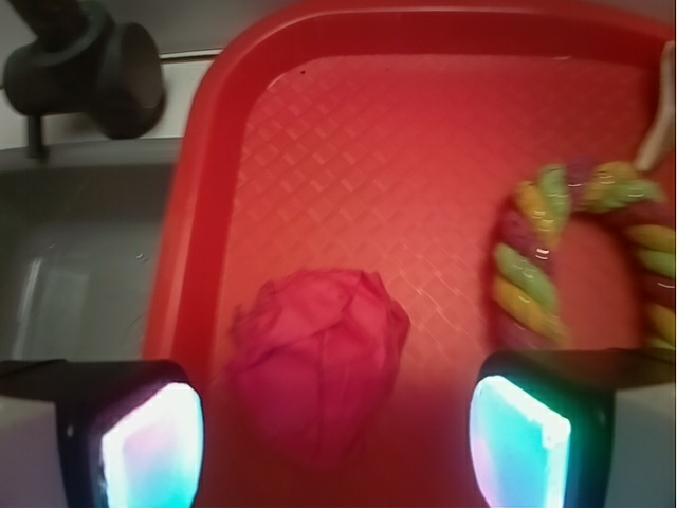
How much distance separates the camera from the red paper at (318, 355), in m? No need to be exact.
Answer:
Around 0.08 m
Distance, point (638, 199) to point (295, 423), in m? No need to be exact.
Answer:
Around 0.12 m
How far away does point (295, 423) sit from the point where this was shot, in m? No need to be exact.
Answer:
Around 0.08 m
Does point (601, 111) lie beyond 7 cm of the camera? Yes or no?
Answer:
Yes
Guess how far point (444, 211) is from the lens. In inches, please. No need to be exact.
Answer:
Around 5 in
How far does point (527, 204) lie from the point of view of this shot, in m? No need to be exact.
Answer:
Around 0.11 m
